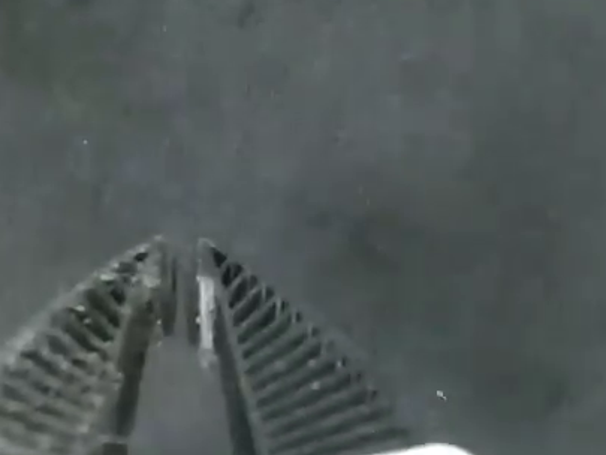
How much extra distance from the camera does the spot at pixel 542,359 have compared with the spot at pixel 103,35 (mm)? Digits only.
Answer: 59
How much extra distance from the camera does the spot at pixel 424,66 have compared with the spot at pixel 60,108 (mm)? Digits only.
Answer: 39
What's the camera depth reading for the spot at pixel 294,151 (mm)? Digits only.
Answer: 231
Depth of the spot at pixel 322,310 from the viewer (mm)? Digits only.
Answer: 238
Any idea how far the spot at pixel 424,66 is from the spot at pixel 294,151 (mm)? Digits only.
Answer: 57
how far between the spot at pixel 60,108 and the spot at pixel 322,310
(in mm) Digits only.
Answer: 110
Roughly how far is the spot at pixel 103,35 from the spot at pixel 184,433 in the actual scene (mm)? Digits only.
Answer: 131
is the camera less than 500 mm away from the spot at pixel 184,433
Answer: Yes
